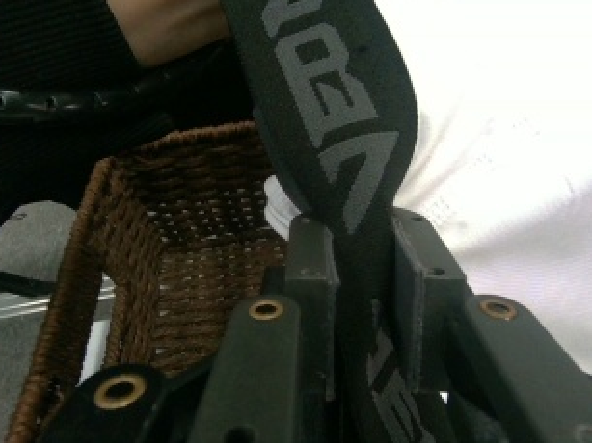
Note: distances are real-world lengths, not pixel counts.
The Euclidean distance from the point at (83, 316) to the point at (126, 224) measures 0.09 meters.
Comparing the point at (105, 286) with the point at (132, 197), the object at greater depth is the point at (132, 197).
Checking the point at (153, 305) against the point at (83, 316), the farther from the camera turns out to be the point at (153, 305).
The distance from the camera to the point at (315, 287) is 0.07 meters.
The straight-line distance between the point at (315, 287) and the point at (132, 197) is 0.28 meters.
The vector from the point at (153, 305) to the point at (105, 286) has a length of 0.06 meters.
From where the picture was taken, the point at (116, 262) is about 0.27 meters away.
